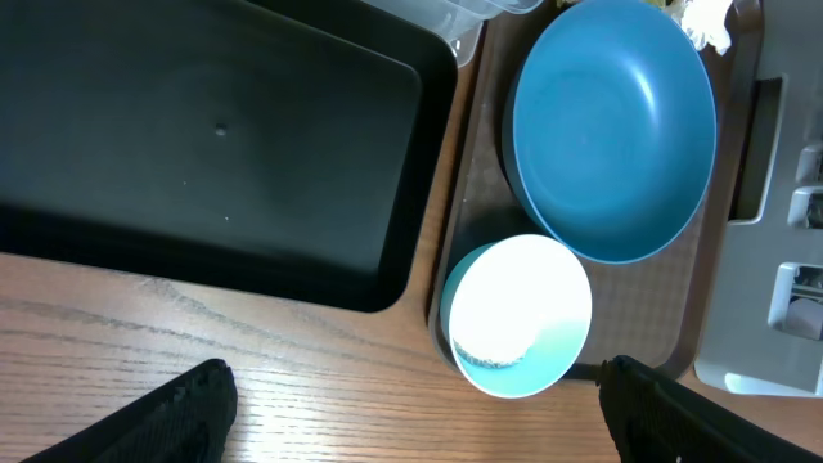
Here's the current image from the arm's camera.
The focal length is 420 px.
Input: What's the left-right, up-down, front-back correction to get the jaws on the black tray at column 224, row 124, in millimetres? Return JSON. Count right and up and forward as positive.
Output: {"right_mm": -121, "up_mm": 17, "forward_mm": 197}
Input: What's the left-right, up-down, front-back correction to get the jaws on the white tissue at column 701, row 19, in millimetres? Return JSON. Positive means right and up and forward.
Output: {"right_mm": 249, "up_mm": 80, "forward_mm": 333}
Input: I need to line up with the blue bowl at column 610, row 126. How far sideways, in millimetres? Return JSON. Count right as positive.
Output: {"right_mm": 171}
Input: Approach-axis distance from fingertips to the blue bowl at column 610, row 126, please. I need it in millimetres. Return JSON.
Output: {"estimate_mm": 298}
